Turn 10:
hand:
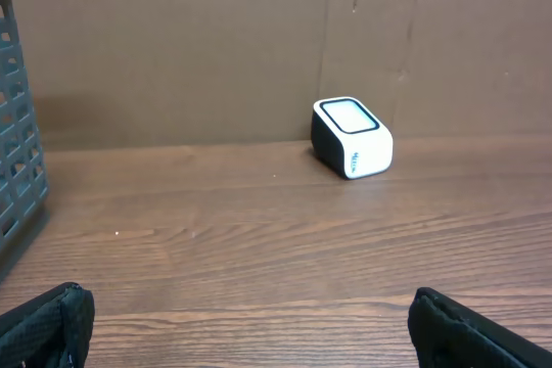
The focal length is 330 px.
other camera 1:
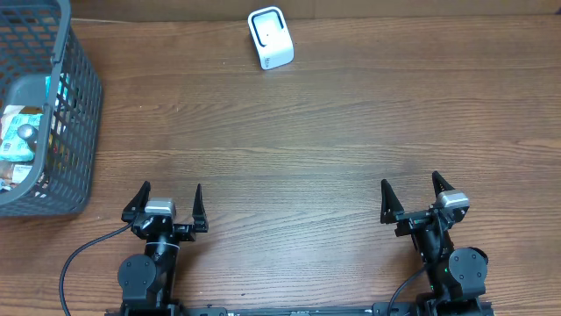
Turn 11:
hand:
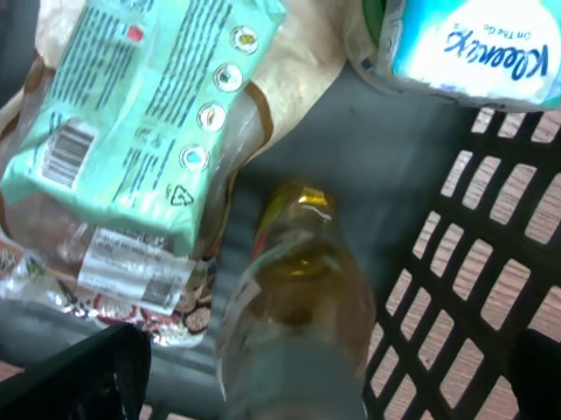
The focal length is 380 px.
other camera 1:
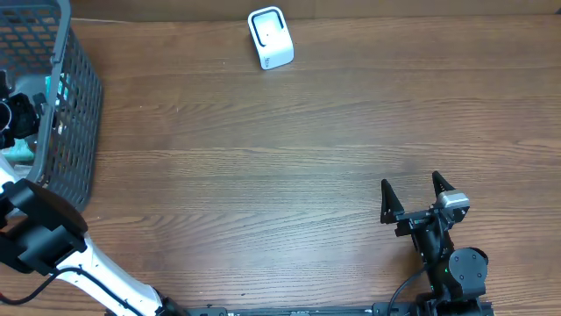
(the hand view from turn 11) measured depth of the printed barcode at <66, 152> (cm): 15.4
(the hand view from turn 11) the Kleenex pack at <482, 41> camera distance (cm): 10.2
